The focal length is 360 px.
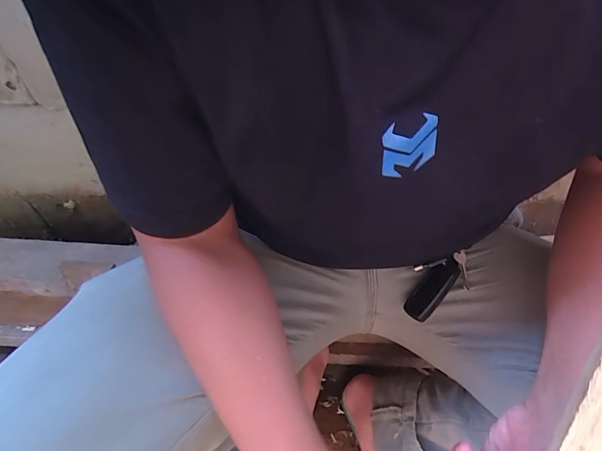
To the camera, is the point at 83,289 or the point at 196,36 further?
the point at 83,289

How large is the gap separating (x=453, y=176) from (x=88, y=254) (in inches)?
25.54

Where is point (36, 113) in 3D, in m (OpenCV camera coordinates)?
(-0.408, -0.175, 0.589)

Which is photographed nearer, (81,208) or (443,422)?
(443,422)

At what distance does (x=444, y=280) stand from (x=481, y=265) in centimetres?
4.8

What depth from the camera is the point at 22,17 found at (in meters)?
0.578

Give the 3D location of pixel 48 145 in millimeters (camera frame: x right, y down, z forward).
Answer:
(-421, -134, 637)

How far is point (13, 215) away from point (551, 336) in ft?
3.060

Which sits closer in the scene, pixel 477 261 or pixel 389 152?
pixel 389 152

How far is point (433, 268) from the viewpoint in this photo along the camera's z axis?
1.257 feet

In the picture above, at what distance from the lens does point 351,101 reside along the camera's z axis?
0.185m

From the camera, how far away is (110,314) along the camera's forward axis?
309mm

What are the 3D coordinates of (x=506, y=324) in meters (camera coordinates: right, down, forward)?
(0.206, 0.098, 0.348)

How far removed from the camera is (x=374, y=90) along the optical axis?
18.1 centimetres

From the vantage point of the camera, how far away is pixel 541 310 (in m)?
0.335

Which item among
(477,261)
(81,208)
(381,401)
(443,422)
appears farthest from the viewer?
(81,208)

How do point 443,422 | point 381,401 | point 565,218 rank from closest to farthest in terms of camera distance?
point 565,218 → point 443,422 → point 381,401

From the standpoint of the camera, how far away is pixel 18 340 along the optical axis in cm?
71.6

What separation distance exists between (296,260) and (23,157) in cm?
55.3

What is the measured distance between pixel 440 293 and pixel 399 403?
217 mm

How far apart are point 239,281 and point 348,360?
43.2 cm

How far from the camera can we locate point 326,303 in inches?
15.32

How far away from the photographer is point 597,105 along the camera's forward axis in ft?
0.653
